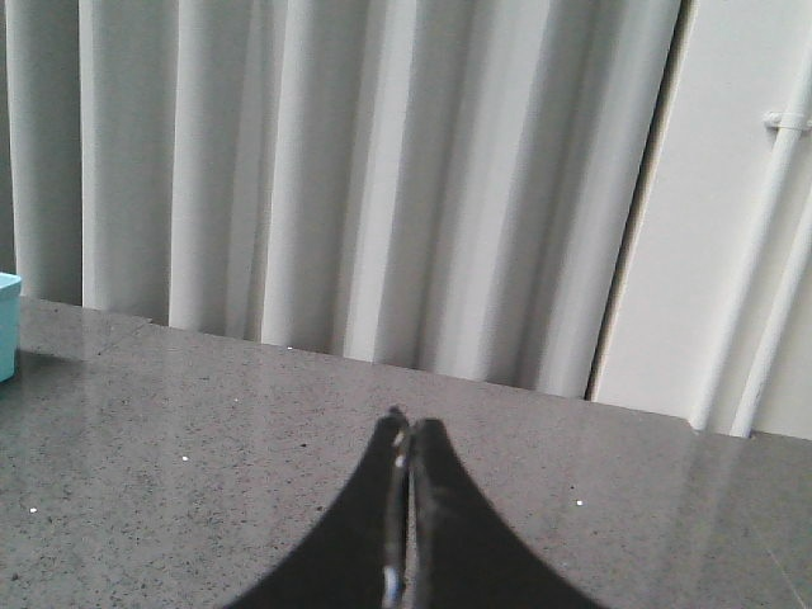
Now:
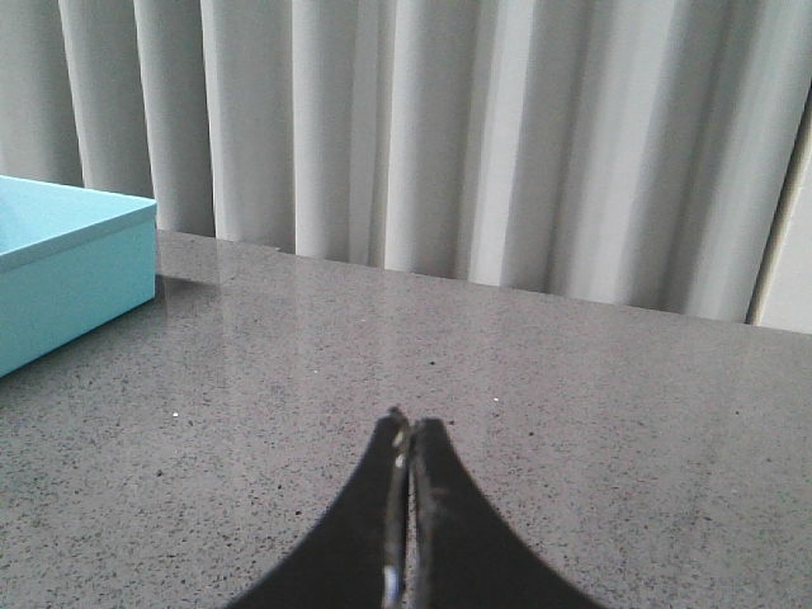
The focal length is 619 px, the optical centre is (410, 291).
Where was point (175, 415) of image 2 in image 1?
[33, 511]
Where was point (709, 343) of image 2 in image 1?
[553, 419]
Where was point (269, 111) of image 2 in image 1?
[148, 184]
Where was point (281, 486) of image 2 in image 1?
[144, 585]
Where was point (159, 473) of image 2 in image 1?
[14, 577]
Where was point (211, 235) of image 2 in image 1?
[78, 304]
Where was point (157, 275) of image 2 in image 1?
[17, 350]
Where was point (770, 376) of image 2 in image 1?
[601, 450]
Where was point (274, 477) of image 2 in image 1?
[138, 576]
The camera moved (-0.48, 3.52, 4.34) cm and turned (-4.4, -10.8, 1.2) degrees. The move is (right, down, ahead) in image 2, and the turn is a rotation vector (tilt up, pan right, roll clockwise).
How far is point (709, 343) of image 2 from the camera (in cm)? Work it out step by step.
Same point in image 1: (553, 419)
Lens distortion: small
Corrected for the turn = (553, 419) rotated by (4.4, 10.8, -1.2) degrees = (683, 372)
Disparity in y = 372 - 343 = 29 px
Pixels from centre = 372 - 291 = 81 px
Depth = (focal length * move down - pixels from centre * move ahead) / disparity = (619 * 3.52 - 81 * 4.34) / 29 = (2178.88 - 351.54) / 29 = 1827.34 / 29 = 63.0 cm
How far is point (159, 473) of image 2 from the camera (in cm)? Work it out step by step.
Same point in image 1: (14, 577)
Lens distortion: small
Corrected for the turn = (14, 577) rotated by (4.4, 10.8, -1.2) degrees = (176, 504)
Disparity in y = 504 - 473 = 31 px
Pixels from centre = 504 - 291 = 213 px
Depth = (focal length * move down - pixels from centre * move ahead) / disparity = (619 * 3.52 - 213 * 4.34) / 31 = (2178.88 - 924.42) / 31 = 1254.46 / 31 = 40.5 cm
